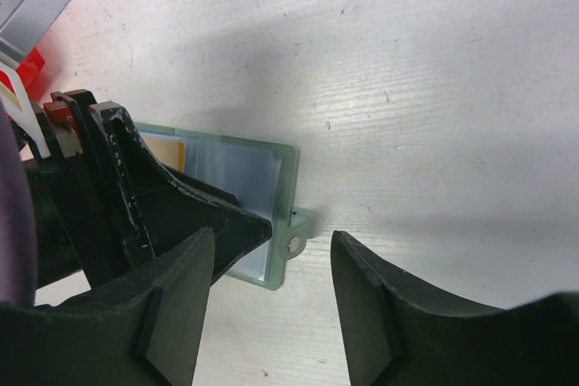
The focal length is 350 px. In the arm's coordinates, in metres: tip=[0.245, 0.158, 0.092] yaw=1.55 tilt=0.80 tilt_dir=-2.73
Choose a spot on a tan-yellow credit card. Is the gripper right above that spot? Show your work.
Tan-yellow credit card: pixel (168, 149)
Where the gripper would land: (326, 200)
Gap right in the picture ≈ -0.125 m
Gap up in the picture ≈ 0.031 m
Picture right, in the arm's axes = (cos(yaw), sin(yaw)) = (cos(1.55), sin(1.55)) = (0.021, 1.000)
Picture up, in the arm's axes = (-sin(yaw), cos(yaw)) = (-1.000, 0.021)
Move = gap right × picture right + gap up × picture up = -0.125 × (0.021, 1.000) + 0.031 × (-1.000, 0.021) = (-0.034, -0.124) m
Goal = tip + move = (0.245, 0.158) + (-0.034, -0.124) = (0.211, 0.034) m
Distance to move = √((-0.034)² + (-0.124)²) = 0.129 m
Lined up (within 0.02 m)? 0.129 ≥ 0.02, so no
